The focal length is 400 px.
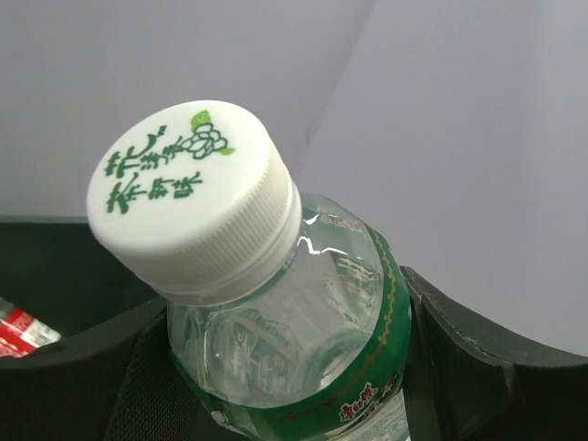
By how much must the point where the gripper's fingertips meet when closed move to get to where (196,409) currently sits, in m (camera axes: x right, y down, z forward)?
(-0.033, 0.035, -0.031)

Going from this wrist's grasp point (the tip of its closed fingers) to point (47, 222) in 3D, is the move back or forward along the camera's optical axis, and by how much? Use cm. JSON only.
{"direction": "forward", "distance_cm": 23.9}

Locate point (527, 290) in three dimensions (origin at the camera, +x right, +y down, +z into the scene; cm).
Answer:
(43.9, 13.2, 71.1)

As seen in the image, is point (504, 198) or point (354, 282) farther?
point (504, 198)

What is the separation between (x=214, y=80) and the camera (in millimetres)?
539

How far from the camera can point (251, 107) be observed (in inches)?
25.15

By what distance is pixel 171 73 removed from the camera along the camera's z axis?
1.549ft

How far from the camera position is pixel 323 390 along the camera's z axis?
86 mm

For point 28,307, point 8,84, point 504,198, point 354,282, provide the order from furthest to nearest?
point 504,198 > point 28,307 > point 8,84 > point 354,282

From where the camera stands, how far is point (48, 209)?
0.44 metres

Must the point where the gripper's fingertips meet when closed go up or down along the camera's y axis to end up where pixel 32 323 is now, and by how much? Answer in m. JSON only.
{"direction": "down", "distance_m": 0.068}

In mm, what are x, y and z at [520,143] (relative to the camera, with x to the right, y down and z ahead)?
(403, -136, 677)

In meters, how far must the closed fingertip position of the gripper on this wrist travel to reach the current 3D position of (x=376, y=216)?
0.71

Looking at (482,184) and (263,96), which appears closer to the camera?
(263,96)

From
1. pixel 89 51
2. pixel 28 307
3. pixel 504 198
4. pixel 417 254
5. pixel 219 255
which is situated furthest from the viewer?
pixel 417 254

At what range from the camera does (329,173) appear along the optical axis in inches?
34.59

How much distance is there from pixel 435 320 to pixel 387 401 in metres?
0.03

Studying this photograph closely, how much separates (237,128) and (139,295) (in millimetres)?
430

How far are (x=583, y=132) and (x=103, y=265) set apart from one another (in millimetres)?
738

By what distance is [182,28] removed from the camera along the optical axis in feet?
1.48

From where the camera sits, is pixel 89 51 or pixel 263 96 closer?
pixel 89 51

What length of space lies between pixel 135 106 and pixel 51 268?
193 millimetres

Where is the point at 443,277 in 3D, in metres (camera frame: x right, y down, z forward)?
(0.305, 0.117, 0.789)

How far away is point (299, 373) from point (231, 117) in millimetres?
56

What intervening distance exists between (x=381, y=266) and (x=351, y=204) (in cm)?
77.4

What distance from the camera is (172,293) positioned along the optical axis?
78mm

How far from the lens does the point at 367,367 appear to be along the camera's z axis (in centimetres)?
8.8
